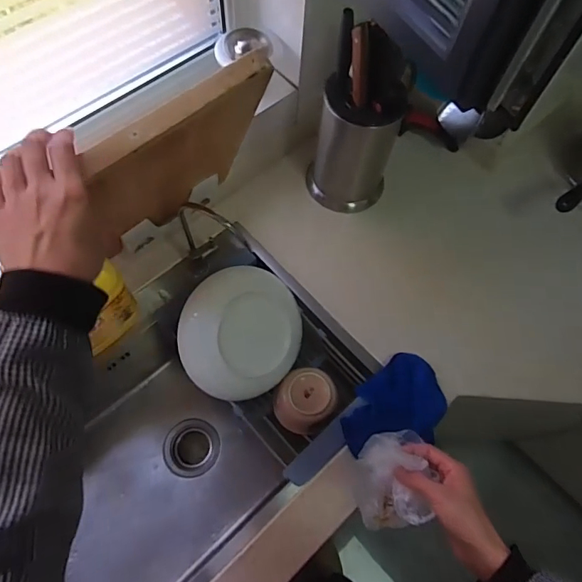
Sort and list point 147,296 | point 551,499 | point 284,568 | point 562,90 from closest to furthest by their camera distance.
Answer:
point 284,568, point 147,296, point 562,90, point 551,499

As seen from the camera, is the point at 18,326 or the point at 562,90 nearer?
the point at 18,326

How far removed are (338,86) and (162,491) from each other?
801 mm

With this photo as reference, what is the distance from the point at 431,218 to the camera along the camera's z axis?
1.078 meters

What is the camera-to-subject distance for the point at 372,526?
55.0cm

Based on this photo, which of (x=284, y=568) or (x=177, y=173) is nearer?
(x=177, y=173)

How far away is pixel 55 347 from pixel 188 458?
0.711 metres

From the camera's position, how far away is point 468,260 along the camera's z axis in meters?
1.060

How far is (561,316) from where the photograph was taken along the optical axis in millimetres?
937

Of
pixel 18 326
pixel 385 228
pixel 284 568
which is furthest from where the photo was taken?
pixel 385 228

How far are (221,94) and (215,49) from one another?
1.359 feet

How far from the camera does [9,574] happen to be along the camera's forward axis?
0.291m

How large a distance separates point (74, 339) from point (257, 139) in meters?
0.662

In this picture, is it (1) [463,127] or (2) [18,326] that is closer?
(2) [18,326]

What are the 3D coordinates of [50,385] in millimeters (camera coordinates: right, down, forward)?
(-163, 64, 312)

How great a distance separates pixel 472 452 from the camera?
1636mm

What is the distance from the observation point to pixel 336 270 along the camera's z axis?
45.80 inches

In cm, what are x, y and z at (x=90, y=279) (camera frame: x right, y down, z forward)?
(-15.6, -0.9, 35.7)

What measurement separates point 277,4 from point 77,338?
0.734m

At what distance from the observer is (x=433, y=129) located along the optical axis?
98.4 cm

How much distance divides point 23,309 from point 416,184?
915 millimetres

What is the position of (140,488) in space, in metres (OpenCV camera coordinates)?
(-0.291, 0.382, 0.895)

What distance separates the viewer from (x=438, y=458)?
54.1 cm
